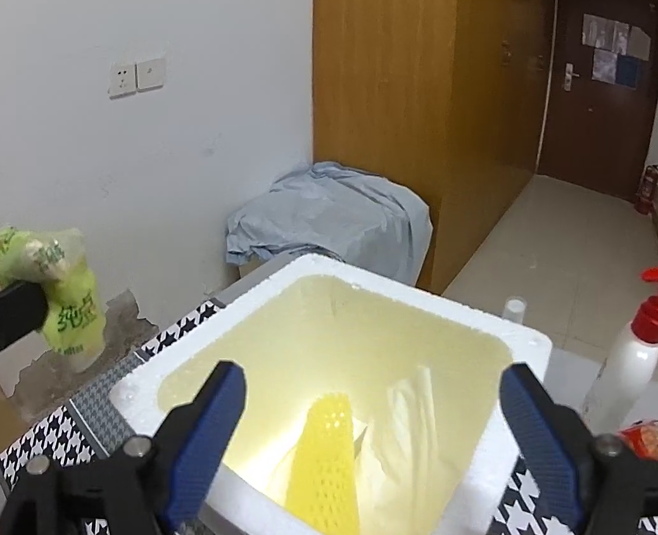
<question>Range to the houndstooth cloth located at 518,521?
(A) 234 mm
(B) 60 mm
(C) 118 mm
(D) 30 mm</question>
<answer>(A)</answer>
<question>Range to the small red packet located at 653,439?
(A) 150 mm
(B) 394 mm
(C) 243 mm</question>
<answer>(C)</answer>
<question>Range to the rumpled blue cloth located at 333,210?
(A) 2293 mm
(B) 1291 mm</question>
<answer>(B)</answer>
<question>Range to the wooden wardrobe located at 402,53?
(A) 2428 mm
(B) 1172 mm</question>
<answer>(B)</answer>
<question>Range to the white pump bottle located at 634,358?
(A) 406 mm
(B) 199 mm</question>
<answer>(B)</answer>
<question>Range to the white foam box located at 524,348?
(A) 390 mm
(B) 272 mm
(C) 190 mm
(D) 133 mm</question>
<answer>(C)</answer>
